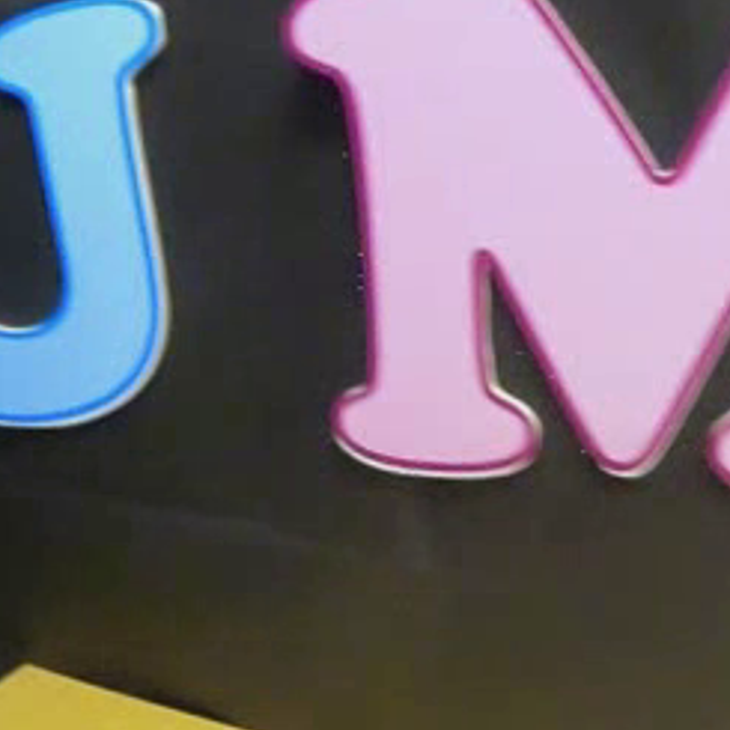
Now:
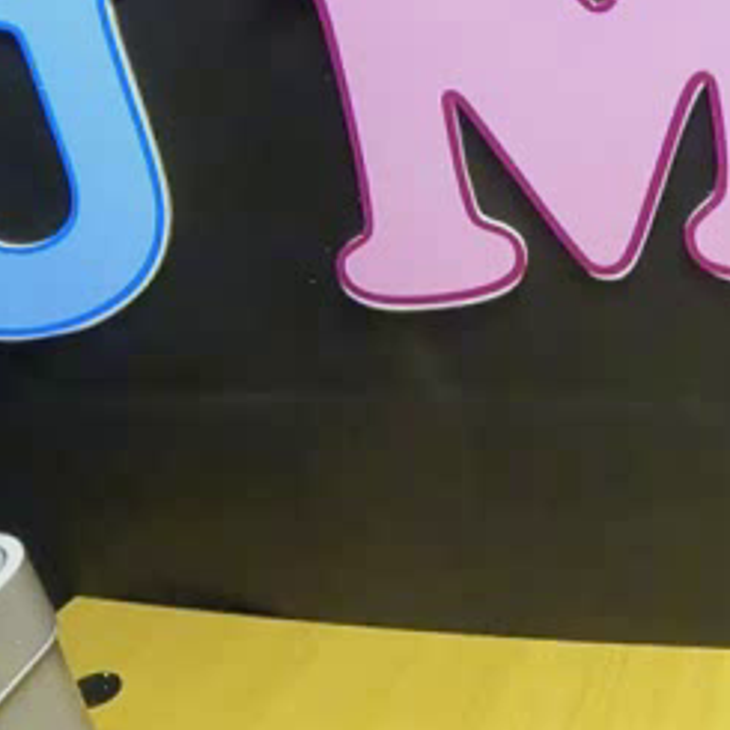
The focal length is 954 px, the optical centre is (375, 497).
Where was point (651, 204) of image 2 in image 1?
[680, 404]
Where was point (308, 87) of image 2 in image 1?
[330, 215]
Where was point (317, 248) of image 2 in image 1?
[316, 391]
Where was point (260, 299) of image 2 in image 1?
[249, 425]
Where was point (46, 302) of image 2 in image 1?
[26, 392]
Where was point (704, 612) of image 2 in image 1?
out of view
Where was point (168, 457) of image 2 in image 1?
[133, 563]
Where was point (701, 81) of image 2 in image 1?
out of view
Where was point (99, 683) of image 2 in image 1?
out of view
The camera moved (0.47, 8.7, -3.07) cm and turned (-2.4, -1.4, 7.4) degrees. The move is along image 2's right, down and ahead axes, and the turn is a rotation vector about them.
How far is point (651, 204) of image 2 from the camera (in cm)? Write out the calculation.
Match in image 1: (680, 404)
Lens distortion: too large to triangulate
Depth ≈ 49.9 cm
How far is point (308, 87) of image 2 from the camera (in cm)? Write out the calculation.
Match in image 1: (330, 215)
Lens distortion: too large to triangulate
Depth ≈ 52.2 cm
